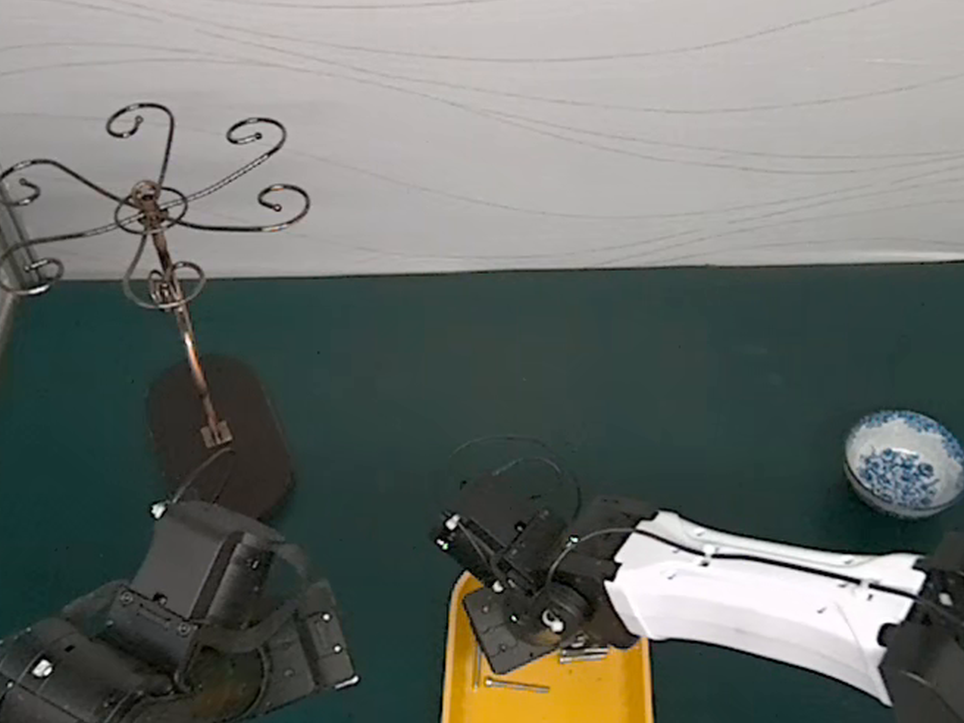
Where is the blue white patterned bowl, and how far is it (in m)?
(908, 465), 1.059 m
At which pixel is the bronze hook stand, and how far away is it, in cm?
(221, 438), 107.2 cm
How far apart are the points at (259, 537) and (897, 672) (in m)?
0.325
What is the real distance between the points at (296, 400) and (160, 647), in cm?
55.4
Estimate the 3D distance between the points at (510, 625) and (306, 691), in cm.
19.0
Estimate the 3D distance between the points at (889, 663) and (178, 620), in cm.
34.7
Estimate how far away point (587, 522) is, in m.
0.681
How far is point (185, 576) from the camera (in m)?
0.549
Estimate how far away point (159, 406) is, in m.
1.109
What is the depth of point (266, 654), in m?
0.661
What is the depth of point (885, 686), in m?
0.492
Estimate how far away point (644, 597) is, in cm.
62.0
